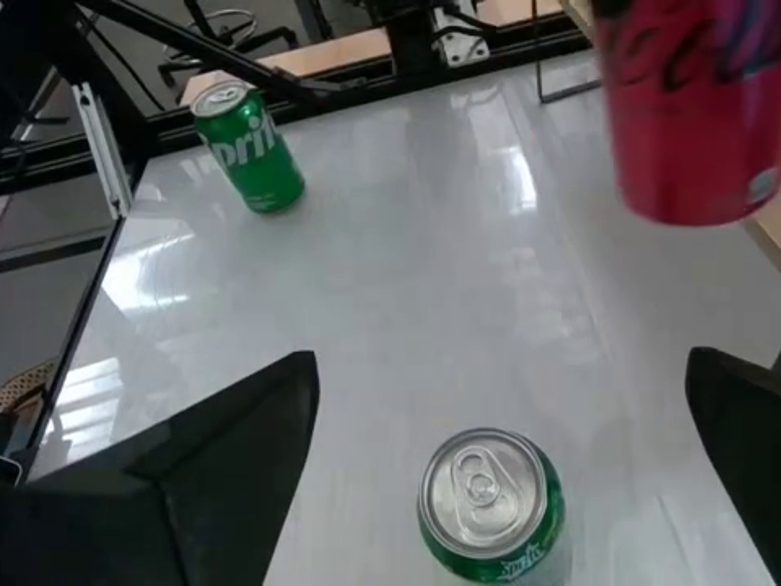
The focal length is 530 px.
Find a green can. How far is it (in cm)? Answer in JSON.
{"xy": [490, 500], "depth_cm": 22.0}
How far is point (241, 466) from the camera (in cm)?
7.6
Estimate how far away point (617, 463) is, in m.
0.339
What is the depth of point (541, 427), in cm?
36.2
